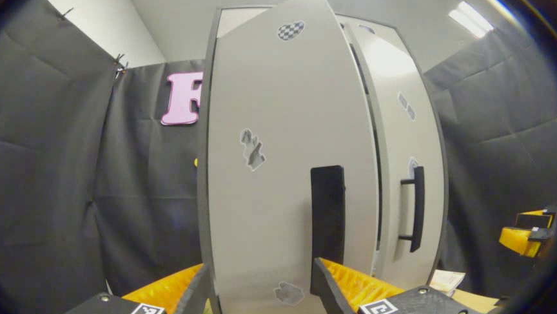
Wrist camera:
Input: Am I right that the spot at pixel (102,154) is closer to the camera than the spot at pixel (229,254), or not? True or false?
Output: False
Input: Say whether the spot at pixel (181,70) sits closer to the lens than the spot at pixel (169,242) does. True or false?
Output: False
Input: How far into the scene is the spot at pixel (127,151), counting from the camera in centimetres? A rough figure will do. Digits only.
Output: 78
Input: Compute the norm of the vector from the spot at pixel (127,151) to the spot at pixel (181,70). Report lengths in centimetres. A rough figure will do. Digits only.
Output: 55
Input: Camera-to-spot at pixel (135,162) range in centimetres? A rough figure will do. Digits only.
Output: 78
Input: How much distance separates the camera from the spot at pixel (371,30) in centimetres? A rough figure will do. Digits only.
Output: 44
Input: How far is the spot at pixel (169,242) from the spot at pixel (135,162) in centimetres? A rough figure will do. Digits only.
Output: 44
